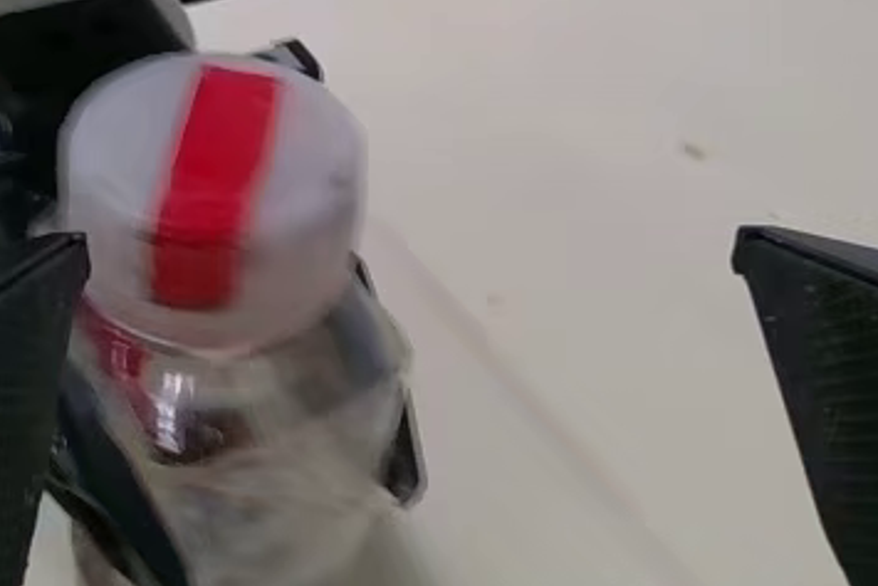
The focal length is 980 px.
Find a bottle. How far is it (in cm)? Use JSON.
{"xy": [238, 357], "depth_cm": 13.0}
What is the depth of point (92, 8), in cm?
18.2
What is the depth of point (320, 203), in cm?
12.4
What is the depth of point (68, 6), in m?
0.180
